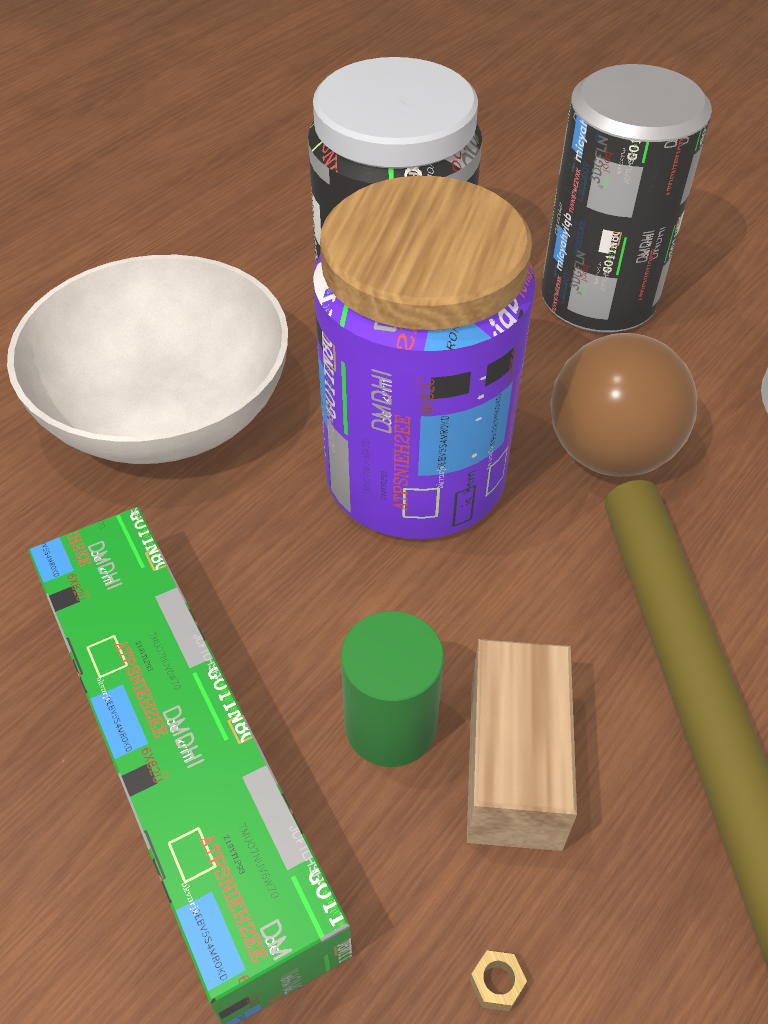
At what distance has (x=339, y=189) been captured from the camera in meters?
0.46

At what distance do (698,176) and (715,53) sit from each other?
0.17 metres

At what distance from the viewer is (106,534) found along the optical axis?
0.41m

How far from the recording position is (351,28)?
2.509ft

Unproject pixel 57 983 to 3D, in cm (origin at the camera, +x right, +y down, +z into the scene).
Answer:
(-11.1, 16.0, 33.5)

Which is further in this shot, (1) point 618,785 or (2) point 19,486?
(2) point 19,486

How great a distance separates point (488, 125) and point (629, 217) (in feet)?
0.77

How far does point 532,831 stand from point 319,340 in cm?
20.4

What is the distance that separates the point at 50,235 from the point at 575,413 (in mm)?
350

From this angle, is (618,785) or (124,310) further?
(124,310)

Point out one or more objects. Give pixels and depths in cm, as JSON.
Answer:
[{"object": "box", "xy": [192, 771], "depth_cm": 34.2}, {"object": "block", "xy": [521, 746], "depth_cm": 34.9}]

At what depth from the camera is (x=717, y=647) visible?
15.41 inches

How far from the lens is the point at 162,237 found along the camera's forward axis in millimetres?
596

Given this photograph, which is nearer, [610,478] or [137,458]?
[137,458]

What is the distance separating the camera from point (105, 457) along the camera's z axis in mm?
447

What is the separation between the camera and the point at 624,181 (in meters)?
0.47

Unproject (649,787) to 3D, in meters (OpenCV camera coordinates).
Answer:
(0.102, 0.106, 0.379)

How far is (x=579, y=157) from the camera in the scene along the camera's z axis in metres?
0.47
